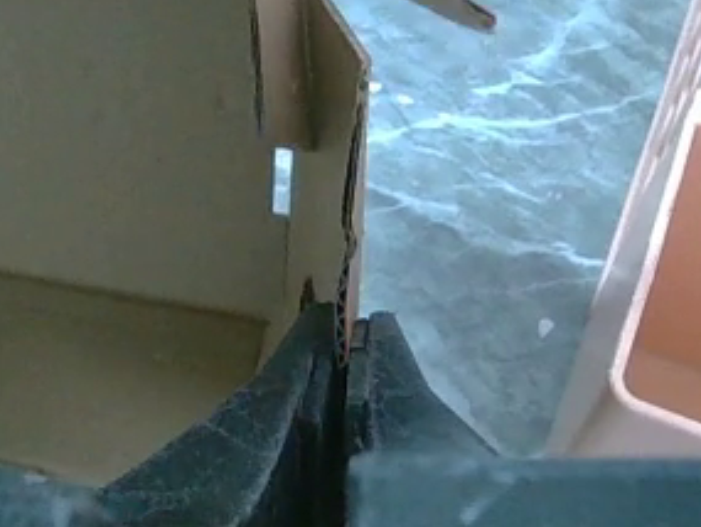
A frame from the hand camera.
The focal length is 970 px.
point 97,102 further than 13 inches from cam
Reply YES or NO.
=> NO
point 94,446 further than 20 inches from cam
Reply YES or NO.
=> NO
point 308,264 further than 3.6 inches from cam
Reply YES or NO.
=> YES
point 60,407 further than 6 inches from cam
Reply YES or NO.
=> YES
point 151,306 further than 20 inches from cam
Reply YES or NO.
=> NO
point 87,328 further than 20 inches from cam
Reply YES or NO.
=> NO
